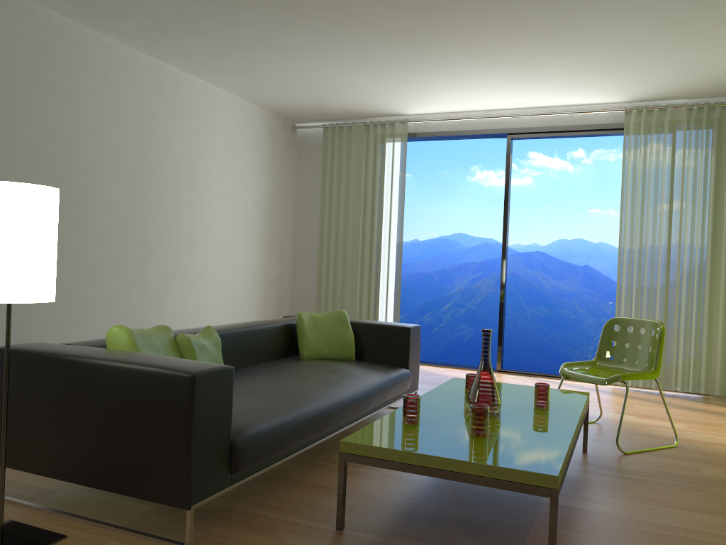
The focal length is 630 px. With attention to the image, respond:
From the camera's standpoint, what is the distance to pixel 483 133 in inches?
254

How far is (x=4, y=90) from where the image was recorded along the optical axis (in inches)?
154

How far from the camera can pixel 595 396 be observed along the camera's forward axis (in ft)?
17.6

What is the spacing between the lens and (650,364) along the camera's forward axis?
3930mm

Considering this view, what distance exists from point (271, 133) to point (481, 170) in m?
6.68

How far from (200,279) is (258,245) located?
1.01 m

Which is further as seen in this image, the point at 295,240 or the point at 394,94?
the point at 295,240

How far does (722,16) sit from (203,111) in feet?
13.4

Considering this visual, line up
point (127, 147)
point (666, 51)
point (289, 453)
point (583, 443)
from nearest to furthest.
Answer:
1. point (289, 453)
2. point (583, 443)
3. point (666, 51)
4. point (127, 147)

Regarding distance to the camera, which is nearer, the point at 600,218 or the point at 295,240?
the point at 295,240

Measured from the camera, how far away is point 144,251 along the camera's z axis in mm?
5095

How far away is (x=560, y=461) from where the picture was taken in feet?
7.43

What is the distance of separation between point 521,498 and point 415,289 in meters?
9.76

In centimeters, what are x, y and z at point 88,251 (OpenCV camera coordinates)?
(-199, -15, 457)

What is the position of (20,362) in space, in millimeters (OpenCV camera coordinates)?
(-1360, 359, 2500)

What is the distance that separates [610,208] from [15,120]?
10.3 metres

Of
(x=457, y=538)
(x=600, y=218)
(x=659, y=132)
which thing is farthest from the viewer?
(x=600, y=218)

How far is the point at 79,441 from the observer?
2.36 meters

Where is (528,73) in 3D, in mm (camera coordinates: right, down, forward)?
(1338, -1608, 5082)

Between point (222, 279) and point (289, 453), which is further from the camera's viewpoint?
point (222, 279)

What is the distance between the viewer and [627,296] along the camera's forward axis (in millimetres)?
5789

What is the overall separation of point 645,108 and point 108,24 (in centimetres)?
457

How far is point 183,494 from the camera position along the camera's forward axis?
2187 millimetres
